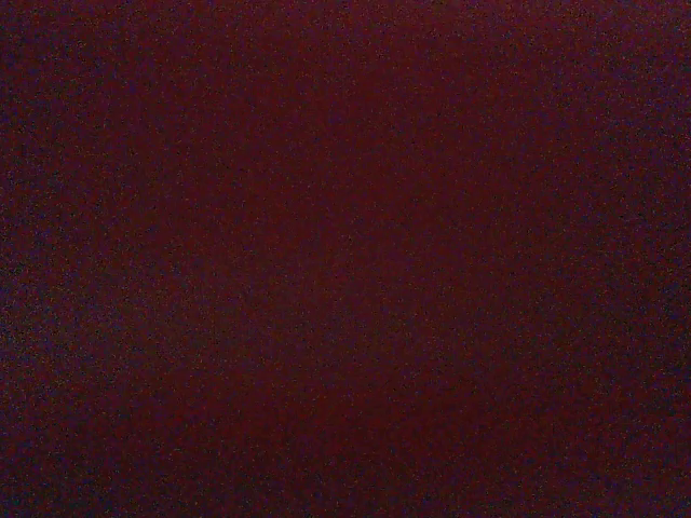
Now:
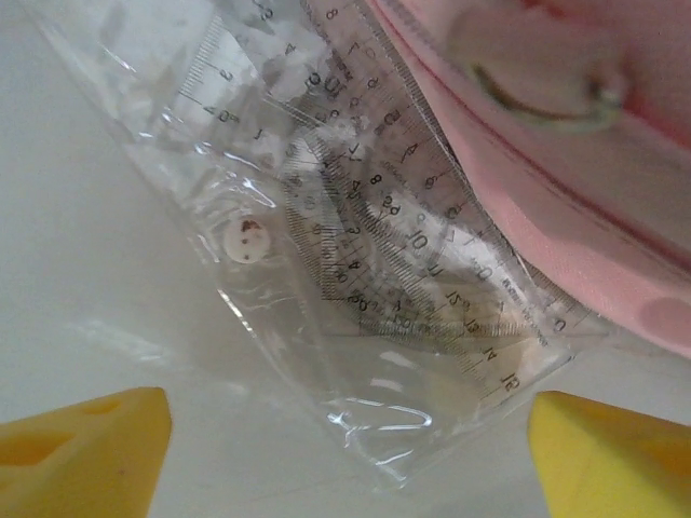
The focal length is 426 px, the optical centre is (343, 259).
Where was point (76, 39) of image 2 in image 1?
out of view
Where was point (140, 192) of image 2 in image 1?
out of view
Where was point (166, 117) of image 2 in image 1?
out of view
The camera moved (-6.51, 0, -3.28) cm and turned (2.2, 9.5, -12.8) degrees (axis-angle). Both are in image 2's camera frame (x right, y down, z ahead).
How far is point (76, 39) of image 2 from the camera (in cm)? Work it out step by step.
Match in image 1: out of view, so can't triangulate
Estimated depth ≈ 11.2 cm
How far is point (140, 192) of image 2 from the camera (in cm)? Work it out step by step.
Match in image 1: out of view, so can't triangulate
Estimated depth ≈ 11.9 cm
